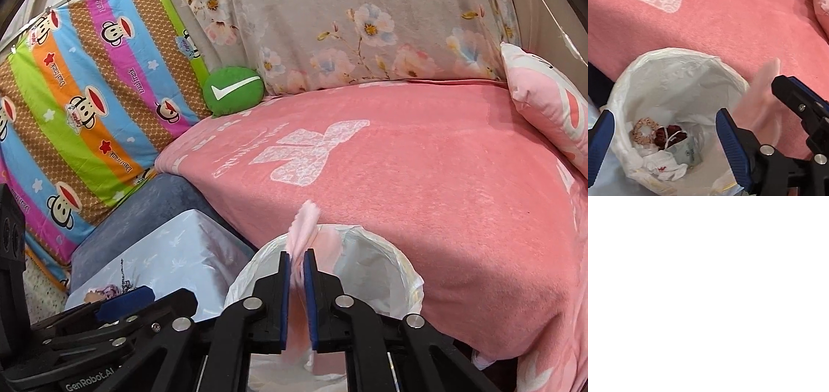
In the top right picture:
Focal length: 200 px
> distance camera the beige scrunchie at [644, 132]
In mm, please.
roughly 441 millimeters
> What's the depth to the white sock at [666, 168] in mm?
roughly 412 millimeters
> In this picture, how far from the camera is the pink blanket at [693, 6] in mm?
roughly 387 millimeters
> What depth does the camera see the lined bin at [677, 73] at in mm?
roughly 371 millimeters
> Find the distance between the dark red scrunchie at [672, 135] and the camera. In mm, please.
roughly 485 millimeters
> Give me the range from the camera to the surface at [623, 111]. In mm, please.
roughly 243 millimeters
